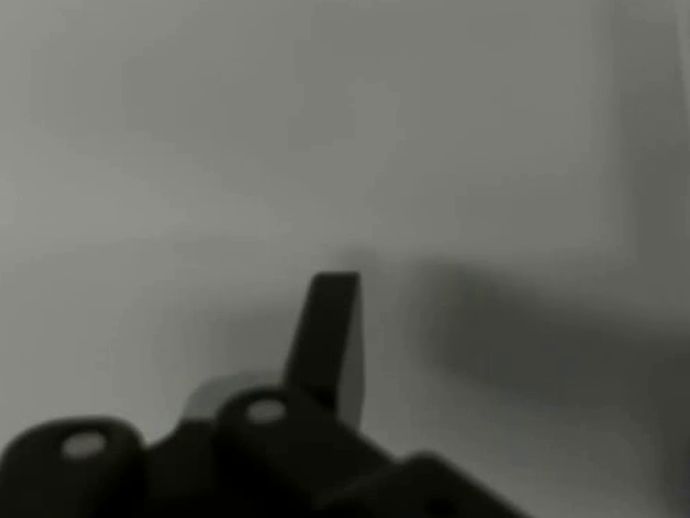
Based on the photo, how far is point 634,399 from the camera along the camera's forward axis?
18.8 cm

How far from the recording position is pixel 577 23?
0.530ft

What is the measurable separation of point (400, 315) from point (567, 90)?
51 mm

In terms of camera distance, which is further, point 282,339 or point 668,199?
point 282,339

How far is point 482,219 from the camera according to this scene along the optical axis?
7.01 inches

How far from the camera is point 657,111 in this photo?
16.5 centimetres

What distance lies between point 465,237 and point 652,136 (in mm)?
37

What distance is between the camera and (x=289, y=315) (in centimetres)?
19.2

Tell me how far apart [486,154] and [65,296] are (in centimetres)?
8.3

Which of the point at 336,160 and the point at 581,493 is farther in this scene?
the point at 581,493

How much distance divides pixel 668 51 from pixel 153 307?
0.103m

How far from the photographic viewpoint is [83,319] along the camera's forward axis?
7.84 inches

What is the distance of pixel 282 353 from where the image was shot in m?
0.195

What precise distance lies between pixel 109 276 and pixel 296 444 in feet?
0.301

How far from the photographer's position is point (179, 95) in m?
0.178

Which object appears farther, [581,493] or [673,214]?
[581,493]

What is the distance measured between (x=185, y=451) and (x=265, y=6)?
0.262ft

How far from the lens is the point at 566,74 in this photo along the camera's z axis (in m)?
0.165

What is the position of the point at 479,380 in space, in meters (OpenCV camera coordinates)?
(0.025, 0.022, 0.191)

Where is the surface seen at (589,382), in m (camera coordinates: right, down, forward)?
(0.045, 0.023, 0.188)

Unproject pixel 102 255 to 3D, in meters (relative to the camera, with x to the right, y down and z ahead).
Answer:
(-0.044, -0.001, 0.193)
